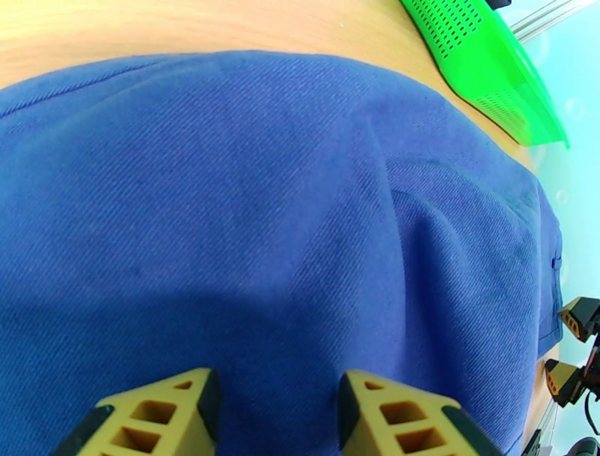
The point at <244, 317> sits 3.8 in from the camera.
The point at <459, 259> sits 5.1 in from the camera.
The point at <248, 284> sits 3.9 in from the camera.
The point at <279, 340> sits 3.9 in from the camera.
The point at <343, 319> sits 4.2 in from the camera.
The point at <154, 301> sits 3.4 in from the camera.
